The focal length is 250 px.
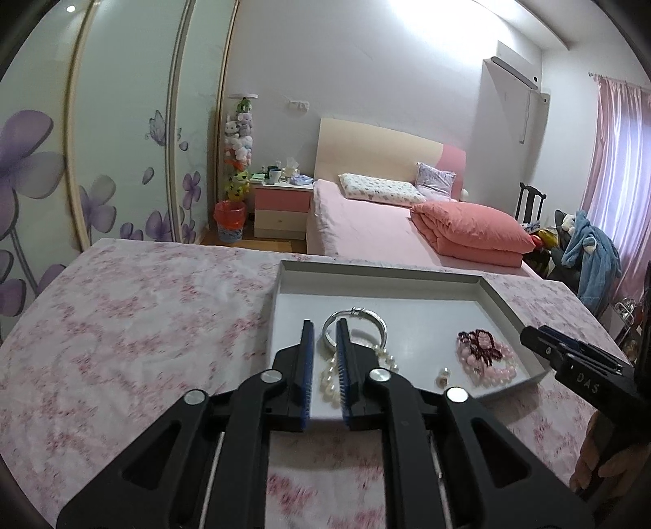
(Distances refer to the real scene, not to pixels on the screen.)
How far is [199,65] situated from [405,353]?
1.927 meters

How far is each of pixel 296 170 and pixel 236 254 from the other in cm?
180.2

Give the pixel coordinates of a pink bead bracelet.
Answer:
[494,372]

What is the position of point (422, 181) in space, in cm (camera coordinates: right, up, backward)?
(89.7, 76.3, -209.6)

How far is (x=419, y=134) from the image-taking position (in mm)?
2032

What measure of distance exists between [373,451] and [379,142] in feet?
7.427

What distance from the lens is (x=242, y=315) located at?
27.2 cm

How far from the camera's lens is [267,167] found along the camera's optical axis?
82.26 inches

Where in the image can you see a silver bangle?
(372, 315)

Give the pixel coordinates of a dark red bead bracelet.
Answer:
(478, 344)

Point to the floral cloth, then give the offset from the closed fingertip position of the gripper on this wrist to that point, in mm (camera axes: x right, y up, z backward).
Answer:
(134, 326), offset (-216, -35, -89)

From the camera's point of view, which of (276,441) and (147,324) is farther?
(147,324)

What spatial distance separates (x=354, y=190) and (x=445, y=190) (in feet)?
3.263

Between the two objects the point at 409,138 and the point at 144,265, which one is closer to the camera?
the point at 144,265

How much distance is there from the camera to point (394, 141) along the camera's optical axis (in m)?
2.007

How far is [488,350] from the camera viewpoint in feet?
0.828

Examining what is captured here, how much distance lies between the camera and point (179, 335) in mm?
227

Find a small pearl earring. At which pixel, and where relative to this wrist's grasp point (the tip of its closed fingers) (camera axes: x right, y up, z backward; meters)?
[444, 377], offset (0.123, -0.081, -0.088)

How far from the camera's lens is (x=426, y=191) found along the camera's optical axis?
2.032m

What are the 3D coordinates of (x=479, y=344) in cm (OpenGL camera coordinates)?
(19.1, -9.8, -25.7)

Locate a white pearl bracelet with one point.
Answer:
(328,381)

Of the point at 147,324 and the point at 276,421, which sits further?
the point at 147,324

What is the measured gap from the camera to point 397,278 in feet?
1.146
